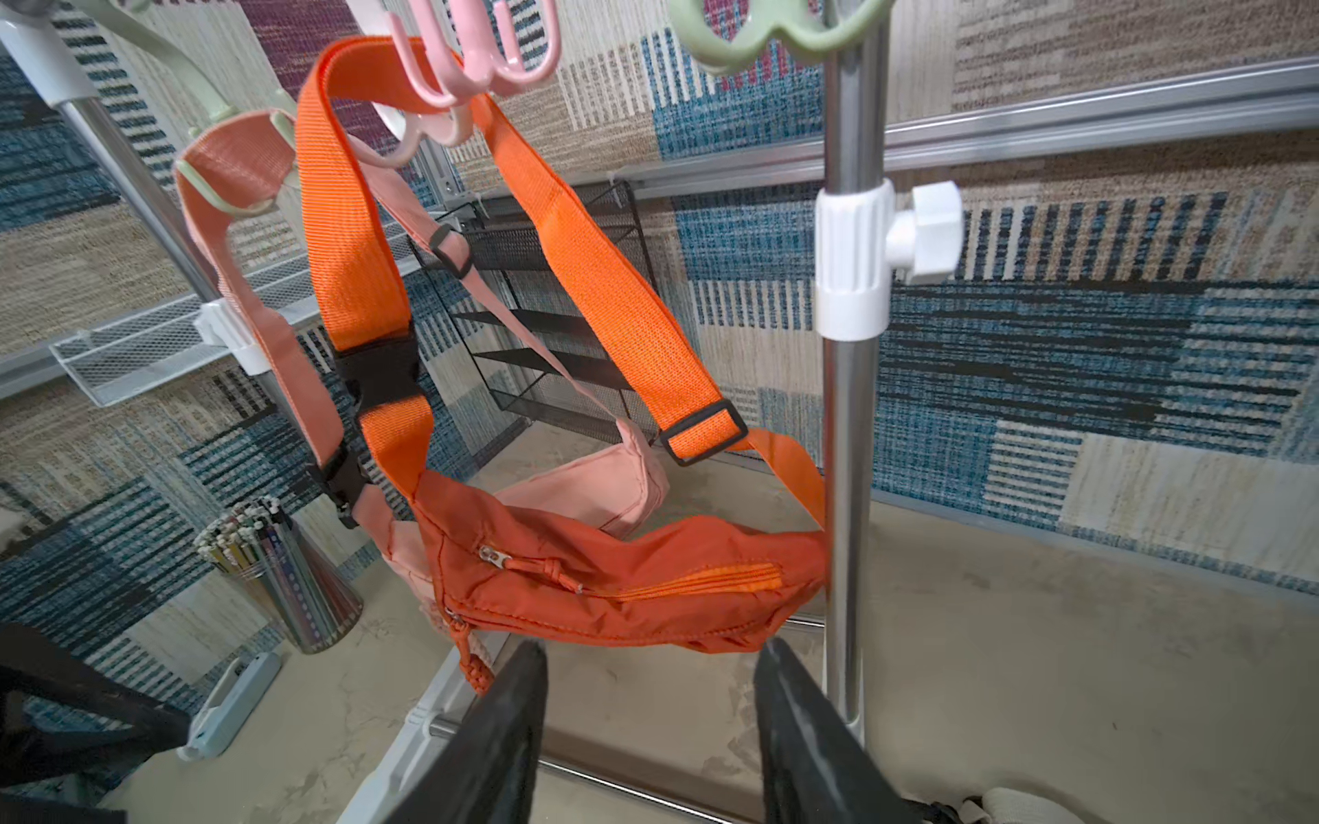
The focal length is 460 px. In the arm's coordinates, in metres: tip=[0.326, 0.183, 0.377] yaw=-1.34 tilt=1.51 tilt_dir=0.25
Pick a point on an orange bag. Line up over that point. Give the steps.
Orange bag: pixel (628, 585)
Spot straight below the gripper: below the picture
Error right in the picture: about -0.059 m
Error up in the picture: about 0.168 m
Picture right, in the arm's axes = (cos(yaw), sin(yaw)) = (cos(-1.34), sin(-1.34)) = (0.229, -0.973)
Picture up, in the arm's axes = (-sin(yaw), cos(yaw)) = (0.973, 0.229)
Move = error right * picture right + error up * picture up = -0.059 * (0.229, -0.973) + 0.168 * (0.973, 0.229) = (0.150, 0.096) m
Target = tip + move = (0.326, 0.183) + (0.150, 0.096) = (0.476, 0.279) m
Distance to move = sqrt(0.150^2 + 0.096^2) = 0.178 m
Lined up before moving (within 0.02 m)? 0.178 >= 0.02, so no
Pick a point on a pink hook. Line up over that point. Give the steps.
Pink hook: pixel (472, 39)
Spot straight below the gripper: below the picture
Error right in the picture: about -0.040 m
Error up in the picture: about 0.156 m
Picture right, in the arm's axes = (cos(yaw), sin(yaw)) = (cos(-1.34), sin(-1.34)) = (0.229, -0.973)
Picture up, in the arm's axes = (-sin(yaw), cos(yaw)) = (0.973, 0.229)
Move = error right * picture right + error up * picture up = -0.040 * (0.229, -0.973) + 0.156 * (0.973, 0.229) = (0.143, 0.075) m
Target = tip + move = (0.326, 0.183) + (0.143, 0.075) = (0.469, 0.258) m
Distance to move = sqrt(0.143^2 + 0.075^2) = 0.161 m
Lined up before moving (within 0.02 m)? 0.161 >= 0.02, so no
